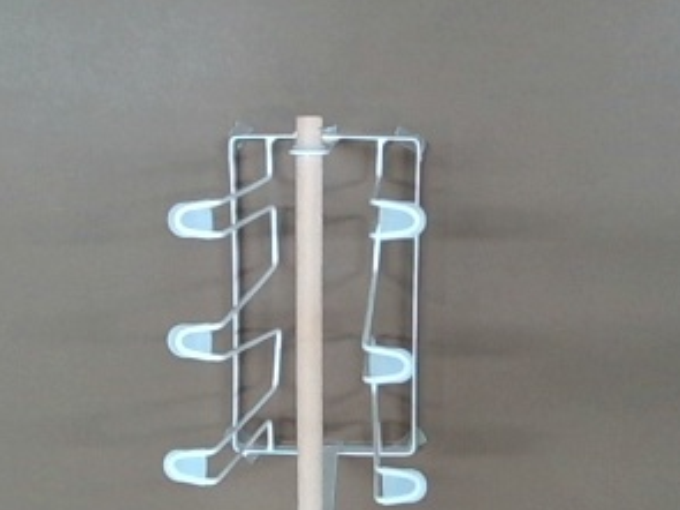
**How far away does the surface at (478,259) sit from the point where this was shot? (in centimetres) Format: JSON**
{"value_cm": 63.4}

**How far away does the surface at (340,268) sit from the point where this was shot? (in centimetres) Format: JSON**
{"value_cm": 63.9}

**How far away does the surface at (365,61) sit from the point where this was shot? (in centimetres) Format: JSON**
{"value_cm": 61.6}

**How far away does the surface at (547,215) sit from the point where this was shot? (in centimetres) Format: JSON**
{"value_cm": 62.7}

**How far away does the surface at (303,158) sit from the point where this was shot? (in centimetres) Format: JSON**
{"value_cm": 45.1}

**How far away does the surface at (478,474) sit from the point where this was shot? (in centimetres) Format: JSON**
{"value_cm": 65.8}

